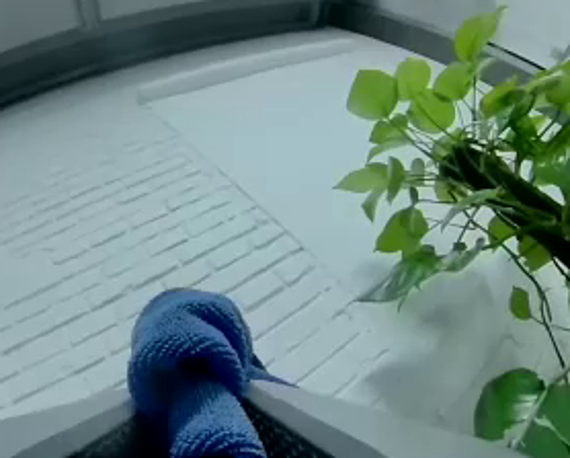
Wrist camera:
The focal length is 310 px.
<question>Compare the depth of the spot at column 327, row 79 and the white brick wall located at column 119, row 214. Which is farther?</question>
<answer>spot at column 327, row 79</answer>
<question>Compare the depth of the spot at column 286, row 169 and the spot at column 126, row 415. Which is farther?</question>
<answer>spot at column 286, row 169</answer>
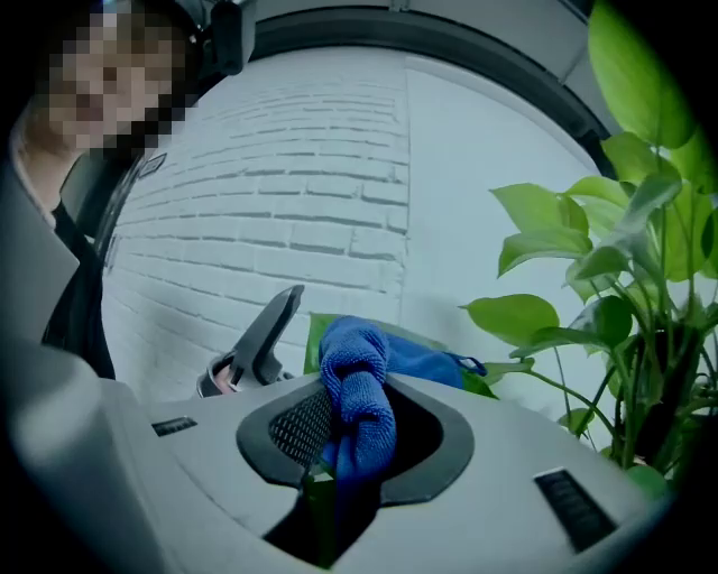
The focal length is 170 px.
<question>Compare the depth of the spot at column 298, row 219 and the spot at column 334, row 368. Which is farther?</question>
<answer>spot at column 298, row 219</answer>
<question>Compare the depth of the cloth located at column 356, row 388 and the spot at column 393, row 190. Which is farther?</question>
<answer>spot at column 393, row 190</answer>
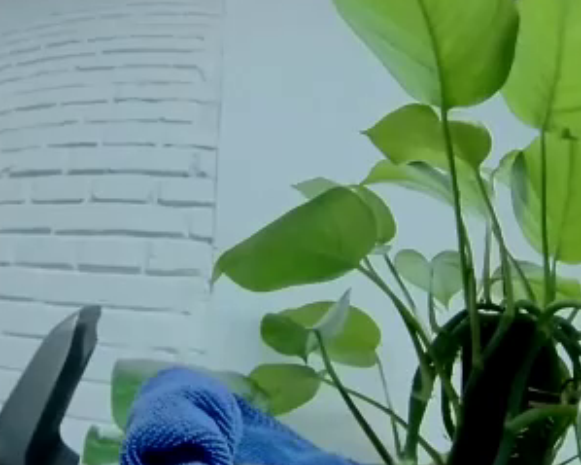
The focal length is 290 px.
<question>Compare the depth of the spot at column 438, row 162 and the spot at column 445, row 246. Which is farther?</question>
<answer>spot at column 445, row 246</answer>
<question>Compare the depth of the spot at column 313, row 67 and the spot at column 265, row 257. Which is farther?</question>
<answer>spot at column 313, row 67</answer>
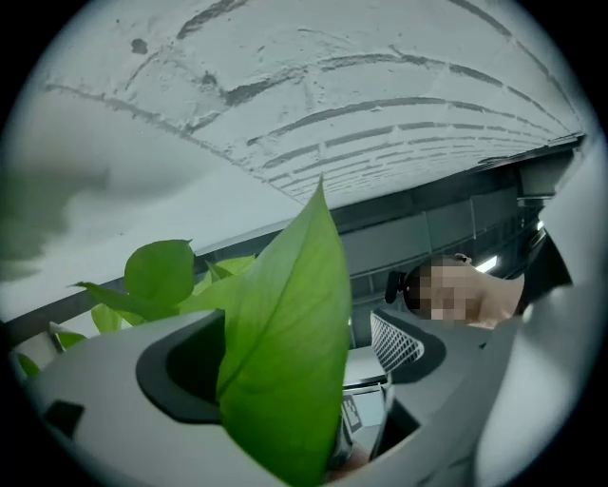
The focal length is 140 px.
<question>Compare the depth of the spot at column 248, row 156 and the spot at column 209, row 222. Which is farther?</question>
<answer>spot at column 209, row 222</answer>
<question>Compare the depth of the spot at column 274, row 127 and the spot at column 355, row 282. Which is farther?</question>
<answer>spot at column 355, row 282</answer>
